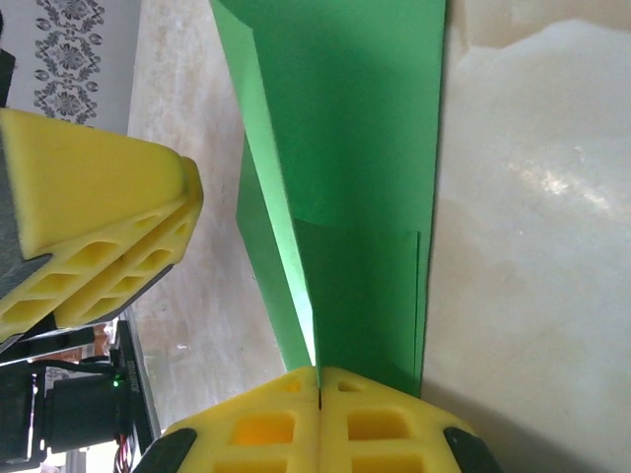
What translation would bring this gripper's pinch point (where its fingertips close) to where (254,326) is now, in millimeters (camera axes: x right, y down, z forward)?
(-25, -1, 63)

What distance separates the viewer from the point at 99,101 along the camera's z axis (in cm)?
52.5

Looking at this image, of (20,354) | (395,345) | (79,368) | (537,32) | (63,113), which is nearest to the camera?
(537,32)

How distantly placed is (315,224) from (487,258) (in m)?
0.039

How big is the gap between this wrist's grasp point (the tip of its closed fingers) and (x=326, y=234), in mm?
37

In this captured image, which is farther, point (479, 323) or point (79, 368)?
point (79, 368)

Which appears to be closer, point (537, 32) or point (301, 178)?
point (537, 32)

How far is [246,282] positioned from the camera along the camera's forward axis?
0.165 m

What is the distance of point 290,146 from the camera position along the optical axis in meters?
0.093

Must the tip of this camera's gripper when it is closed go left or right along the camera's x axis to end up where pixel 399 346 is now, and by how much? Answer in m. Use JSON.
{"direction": "right", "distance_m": 0.018}

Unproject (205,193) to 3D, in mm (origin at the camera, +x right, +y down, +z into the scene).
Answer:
(-62, -26, 217)

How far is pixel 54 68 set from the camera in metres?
0.489

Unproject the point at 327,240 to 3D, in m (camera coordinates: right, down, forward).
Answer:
(0.003, 0.000, 0.094)

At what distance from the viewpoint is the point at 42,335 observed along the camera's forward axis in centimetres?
11.6

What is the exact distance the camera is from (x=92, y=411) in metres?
0.335

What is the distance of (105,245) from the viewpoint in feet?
0.315

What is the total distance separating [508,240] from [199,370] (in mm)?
190

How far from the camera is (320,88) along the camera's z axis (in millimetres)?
92

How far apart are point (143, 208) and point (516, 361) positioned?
0.087 metres

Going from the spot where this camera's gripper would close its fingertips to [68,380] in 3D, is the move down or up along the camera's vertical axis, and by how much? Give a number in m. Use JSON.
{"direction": "down", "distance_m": 0.088}

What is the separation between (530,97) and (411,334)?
52 millimetres

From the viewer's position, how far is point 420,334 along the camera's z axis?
84 mm

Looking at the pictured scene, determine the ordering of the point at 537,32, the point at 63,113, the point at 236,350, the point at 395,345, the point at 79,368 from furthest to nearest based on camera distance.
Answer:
the point at 63,113
the point at 79,368
the point at 236,350
the point at 395,345
the point at 537,32

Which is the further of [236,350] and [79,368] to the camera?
[79,368]

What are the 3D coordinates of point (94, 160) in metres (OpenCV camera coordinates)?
(-0.053, -0.019, 0.091)

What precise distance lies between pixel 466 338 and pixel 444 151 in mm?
39

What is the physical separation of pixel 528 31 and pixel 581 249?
3.9 cm
